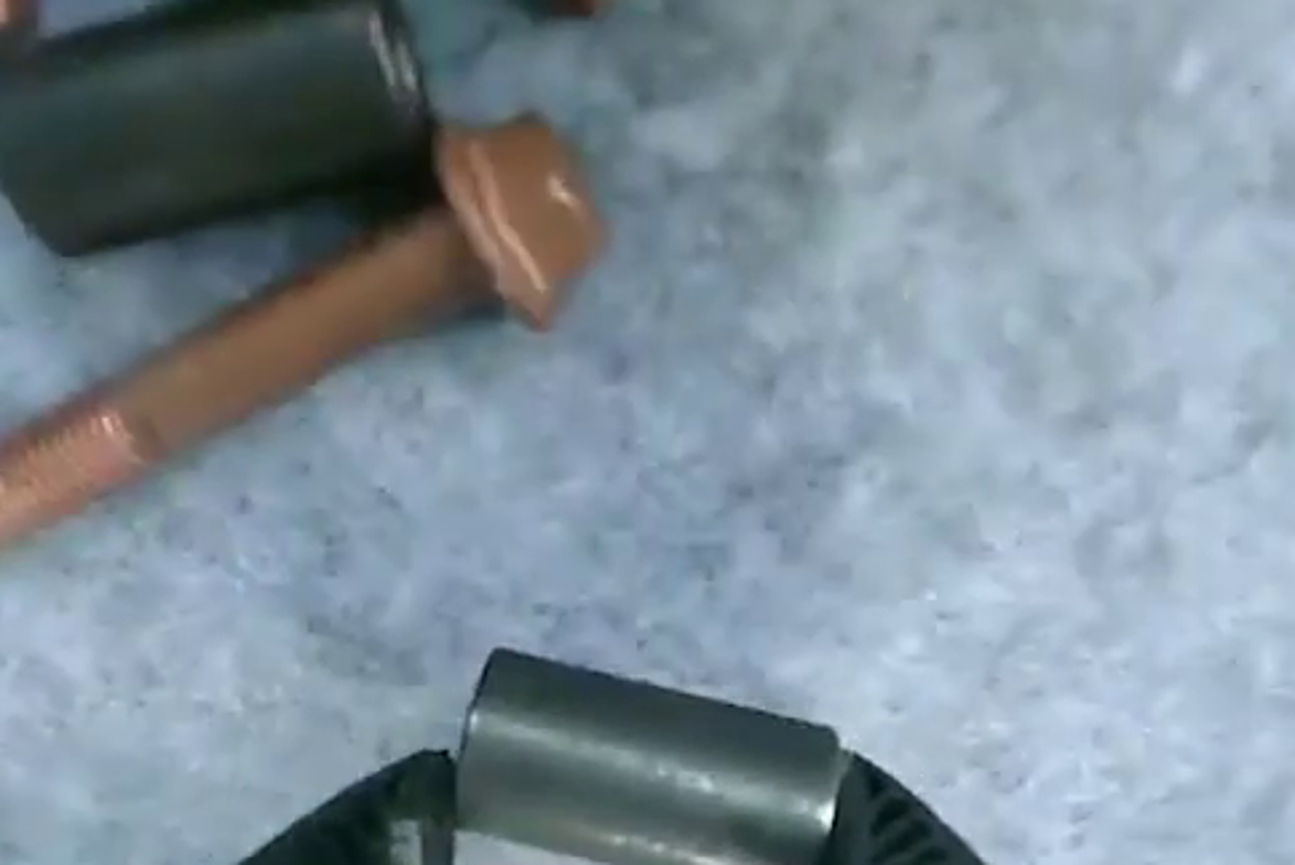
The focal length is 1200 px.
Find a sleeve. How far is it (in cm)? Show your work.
Position in the image: (648, 777)
Edges: (463, 732), (834, 825)
Apparent size = √((834 - 463)² + (825 - 732)²) = 382 px
Physical size ≈ 3.5 cm
Distance = focal length · physical size / apparent size = 1200 · 3.5 / 382 = 11.0 cm
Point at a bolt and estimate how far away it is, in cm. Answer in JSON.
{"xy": [250, 357], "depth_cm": 11.1}
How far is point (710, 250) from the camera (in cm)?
11.7
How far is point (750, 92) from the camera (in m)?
0.109
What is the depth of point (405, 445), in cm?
12.5
